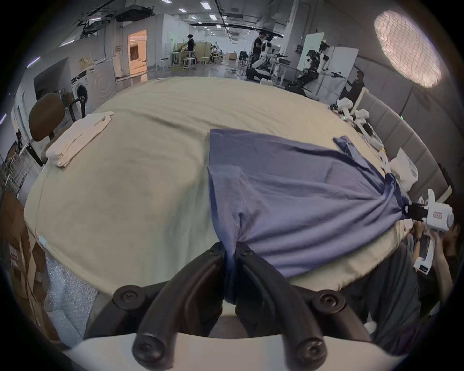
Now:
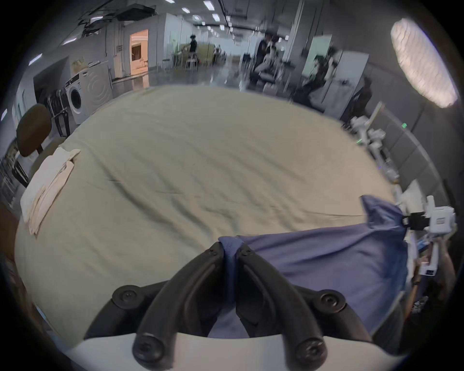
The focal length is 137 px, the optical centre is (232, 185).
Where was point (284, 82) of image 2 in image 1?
[280, 77]
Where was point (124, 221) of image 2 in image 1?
[165, 134]
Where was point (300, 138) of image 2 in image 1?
[285, 107]
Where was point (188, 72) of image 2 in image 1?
[186, 70]
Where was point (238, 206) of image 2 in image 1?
[240, 128]
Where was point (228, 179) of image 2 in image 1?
[233, 118]
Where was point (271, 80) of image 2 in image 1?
[267, 75]
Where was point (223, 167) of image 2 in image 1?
[229, 113]
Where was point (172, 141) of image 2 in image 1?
[193, 103]
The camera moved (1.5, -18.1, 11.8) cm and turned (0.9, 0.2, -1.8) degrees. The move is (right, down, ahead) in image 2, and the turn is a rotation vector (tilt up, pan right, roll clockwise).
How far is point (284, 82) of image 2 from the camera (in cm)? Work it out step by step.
Match in image 1: (280, 77)
Lens distortion: too large to triangulate
Depth by eye ≈ 296.8 cm
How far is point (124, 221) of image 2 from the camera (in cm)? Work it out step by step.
Match in image 1: (165, 134)
Lens distortion: too large to triangulate
Depth by eye ≈ 17.0 cm
